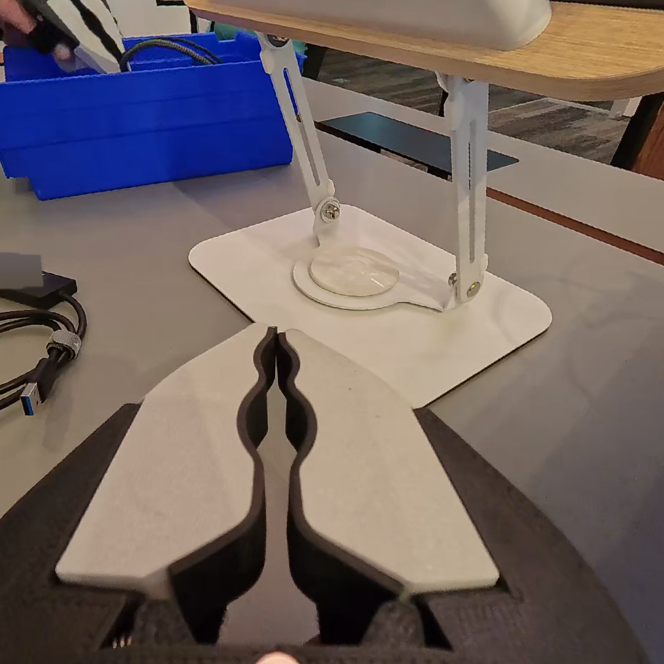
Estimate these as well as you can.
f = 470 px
| depth to the spot at <189, 327> (cm) | 29 |
| the spot at <154, 574> depth estimate (cm) | 6 |
| more distant of the spot at <378, 482> / the spot at <361, 387> | spot at <361, 387> |
| farther of the spot at <610, 554> and the spot at <594, 607> | spot at <610, 554> |
| straight-line distance the spot at <154, 574> to the spot at <378, 482> (cm) | 4 |
| sensor-to-spot at <484, 508> distance (cm) | 8 |
